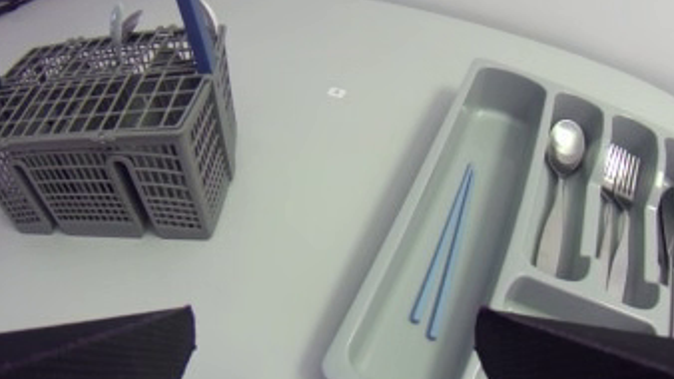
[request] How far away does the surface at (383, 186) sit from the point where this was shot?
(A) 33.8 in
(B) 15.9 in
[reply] B
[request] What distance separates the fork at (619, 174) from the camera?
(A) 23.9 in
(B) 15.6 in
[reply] B
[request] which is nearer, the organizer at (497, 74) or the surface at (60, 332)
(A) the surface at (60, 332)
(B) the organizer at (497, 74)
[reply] A
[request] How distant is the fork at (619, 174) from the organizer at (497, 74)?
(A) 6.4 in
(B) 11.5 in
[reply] A
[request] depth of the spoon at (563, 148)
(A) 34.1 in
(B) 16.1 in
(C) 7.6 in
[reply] B
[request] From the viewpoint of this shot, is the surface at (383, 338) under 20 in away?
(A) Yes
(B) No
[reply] A
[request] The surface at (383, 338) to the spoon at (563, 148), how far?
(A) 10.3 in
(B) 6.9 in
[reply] A
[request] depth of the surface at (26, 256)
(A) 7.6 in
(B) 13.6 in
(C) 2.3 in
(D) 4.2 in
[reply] B
